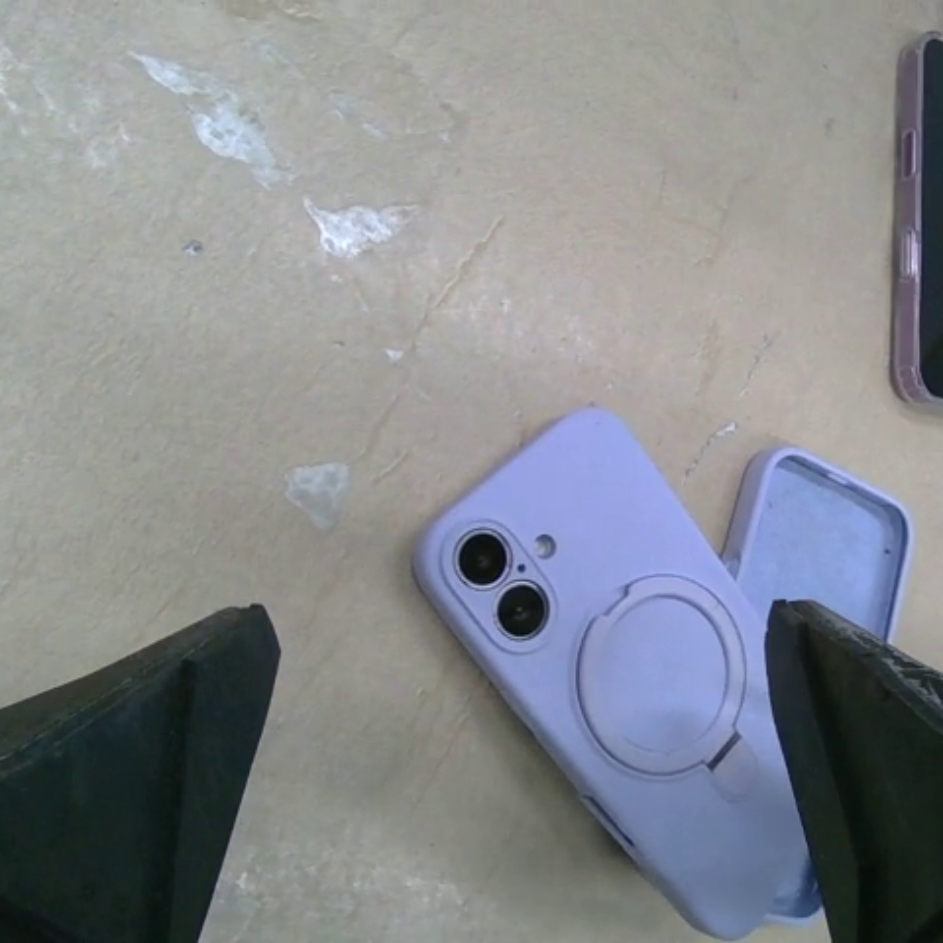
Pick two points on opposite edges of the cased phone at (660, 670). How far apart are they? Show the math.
Physical span ≈ 7.5 cm
Endpoints: (551, 755), (749, 603)
Apparent span = √((749 - 551)² + (755 - 603)²) = 250 px
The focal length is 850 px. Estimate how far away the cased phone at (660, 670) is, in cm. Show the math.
Depth = focal length × physical span / apparent span = 850 × 7.5 / 250 = 25.5 cm
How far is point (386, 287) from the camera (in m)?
0.23
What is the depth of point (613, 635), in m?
0.24
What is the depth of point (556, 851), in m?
0.25
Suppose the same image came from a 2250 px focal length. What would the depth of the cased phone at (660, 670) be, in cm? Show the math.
Depth = focal length × physical span / apparent span = 2250 × 7.5 / 250 = 67.5 cm
